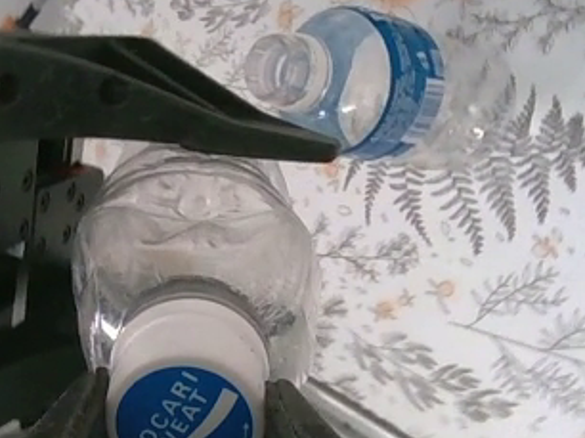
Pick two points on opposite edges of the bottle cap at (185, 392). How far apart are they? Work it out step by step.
True size ≈ 2.7 cm
Endpoints: (109, 384), (263, 401)
Apparent size = sqrt((263 - 109)^2 + (401 - 384)^2) = 155 px
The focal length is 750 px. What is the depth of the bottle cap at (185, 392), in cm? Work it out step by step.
Depth = focal length * true size / apparent size = 750 * 2.7 / 155 = 13.1 cm
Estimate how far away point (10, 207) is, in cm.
21.3
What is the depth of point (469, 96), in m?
0.402
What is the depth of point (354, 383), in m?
0.466
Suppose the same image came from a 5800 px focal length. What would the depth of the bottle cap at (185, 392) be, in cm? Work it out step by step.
Depth = focal length * true size / apparent size = 5800 * 2.7 / 155 = 101.0 cm
